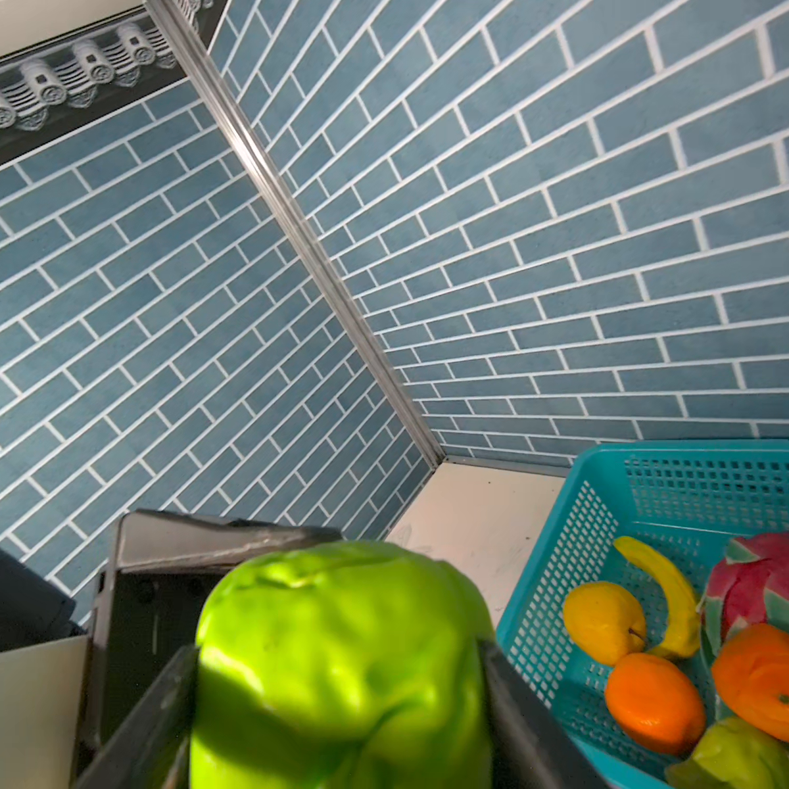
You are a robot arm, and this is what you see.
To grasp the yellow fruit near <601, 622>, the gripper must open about 7.8cm.
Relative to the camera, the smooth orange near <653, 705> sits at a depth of 40.1cm.
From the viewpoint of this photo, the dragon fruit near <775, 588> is 38.4cm away.
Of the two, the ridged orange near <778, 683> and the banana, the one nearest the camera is the ridged orange.
